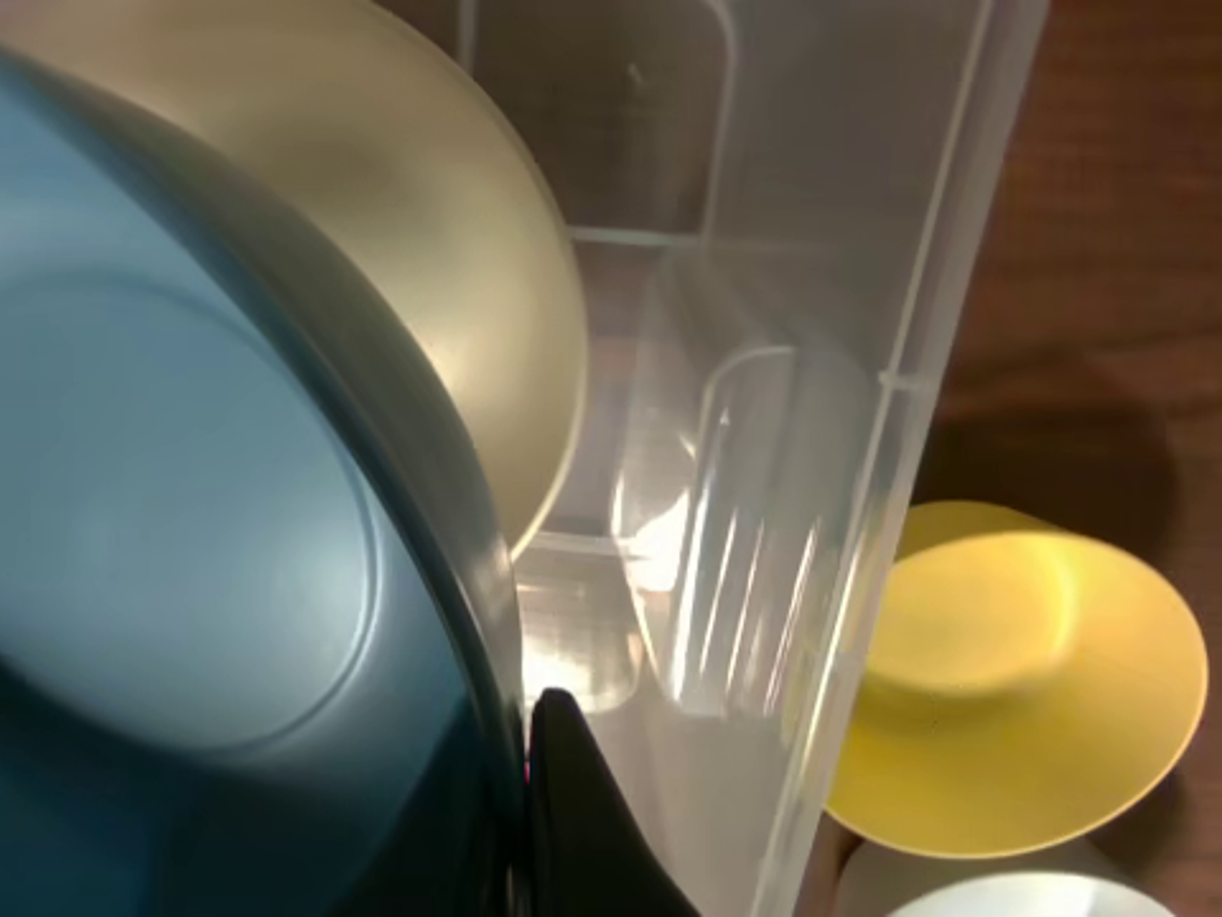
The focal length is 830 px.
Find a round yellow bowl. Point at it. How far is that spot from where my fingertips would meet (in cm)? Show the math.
Where the fingertips would meet: at (505, 758), depth ~ 9.5 cm
Round yellow bowl: at (1037, 671), depth ~ 28.3 cm
Ahead = object depth - fingertip depth = 28.3 - 9.5 = 18.8 cm
Right of the fingertips ~ 18.3 cm
Down from the fingertips ~ 4.0 cm
Straight-line distance = sqrt(ahead**2 + right**2 + down**2) = sqrt(18.8**2 + 18.3**2 + 4.0**2) = 26.5 cm
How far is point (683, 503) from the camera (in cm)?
28.1
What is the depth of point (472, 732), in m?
0.083
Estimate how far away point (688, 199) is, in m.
0.245
